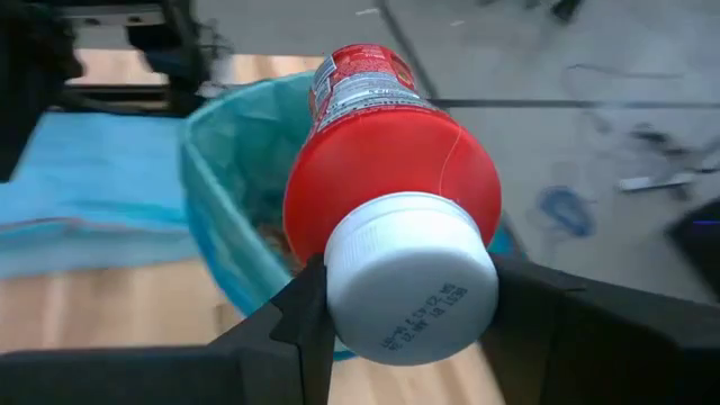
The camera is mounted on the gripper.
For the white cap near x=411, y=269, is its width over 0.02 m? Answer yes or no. Yes.
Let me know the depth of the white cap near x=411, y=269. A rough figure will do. 0.08 m.
